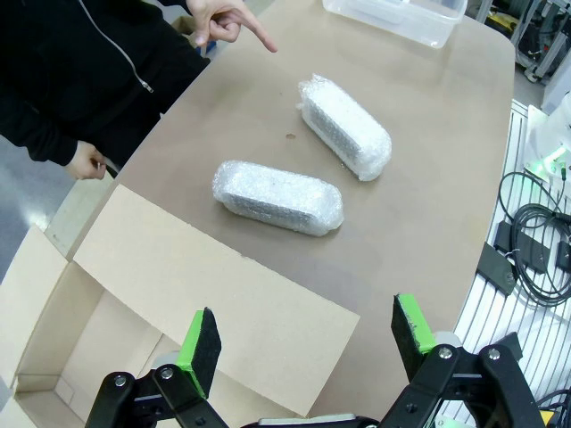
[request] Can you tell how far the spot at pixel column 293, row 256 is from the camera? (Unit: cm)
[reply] 45.3 centimeters
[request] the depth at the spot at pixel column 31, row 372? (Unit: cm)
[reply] 33.2 centimeters
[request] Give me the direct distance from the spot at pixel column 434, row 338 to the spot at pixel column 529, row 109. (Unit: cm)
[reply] 91.9 centimeters
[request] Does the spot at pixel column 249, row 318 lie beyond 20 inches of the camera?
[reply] No
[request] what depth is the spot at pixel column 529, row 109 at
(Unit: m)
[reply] 0.679 meters
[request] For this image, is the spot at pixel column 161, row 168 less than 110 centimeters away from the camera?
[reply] Yes
